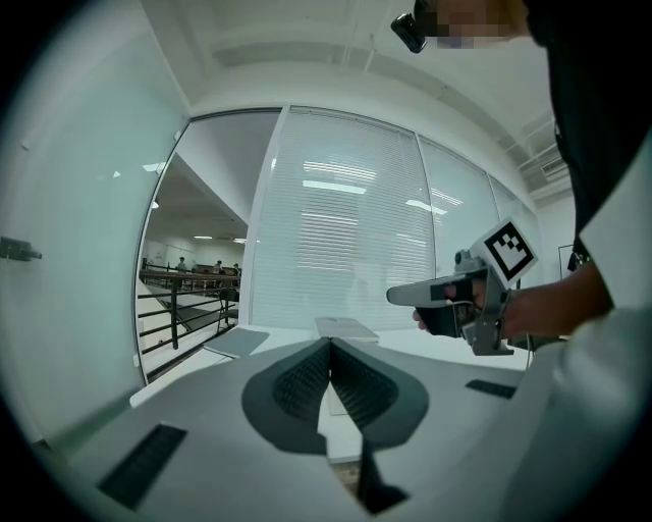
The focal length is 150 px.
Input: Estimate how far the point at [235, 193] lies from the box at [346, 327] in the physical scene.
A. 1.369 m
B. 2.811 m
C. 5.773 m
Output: B
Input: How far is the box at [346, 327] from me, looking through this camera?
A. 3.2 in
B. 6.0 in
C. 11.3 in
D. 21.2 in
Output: D
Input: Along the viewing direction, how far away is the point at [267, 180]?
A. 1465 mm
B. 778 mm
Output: B
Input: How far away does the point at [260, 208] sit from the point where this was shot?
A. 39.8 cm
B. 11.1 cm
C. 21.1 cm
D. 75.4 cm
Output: D
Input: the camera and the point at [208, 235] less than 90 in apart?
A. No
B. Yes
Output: A
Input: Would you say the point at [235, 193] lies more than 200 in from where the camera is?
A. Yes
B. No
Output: B
